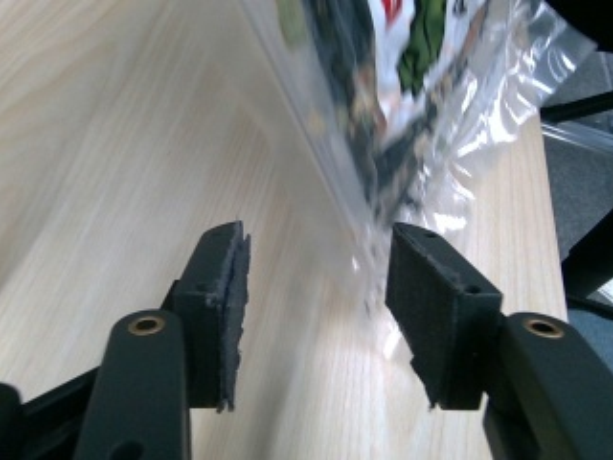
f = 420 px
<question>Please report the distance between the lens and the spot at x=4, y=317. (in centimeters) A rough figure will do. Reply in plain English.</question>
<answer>The spot at x=4, y=317 appears at a camera distance of 13 cm.</answer>
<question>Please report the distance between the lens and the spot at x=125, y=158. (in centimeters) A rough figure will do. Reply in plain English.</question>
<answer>The spot at x=125, y=158 appears at a camera distance of 17 cm.</answer>
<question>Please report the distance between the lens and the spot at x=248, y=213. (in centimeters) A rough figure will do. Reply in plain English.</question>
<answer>The spot at x=248, y=213 appears at a camera distance of 17 cm.</answer>
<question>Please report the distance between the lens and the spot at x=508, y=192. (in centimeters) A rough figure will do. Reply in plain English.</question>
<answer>The spot at x=508, y=192 appears at a camera distance of 21 cm.</answer>
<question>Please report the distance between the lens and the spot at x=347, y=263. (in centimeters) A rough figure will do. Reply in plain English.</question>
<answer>The spot at x=347, y=263 appears at a camera distance of 17 cm.</answer>
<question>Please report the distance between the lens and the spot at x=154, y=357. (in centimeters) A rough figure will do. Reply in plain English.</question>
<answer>The spot at x=154, y=357 appears at a camera distance of 6 cm.</answer>
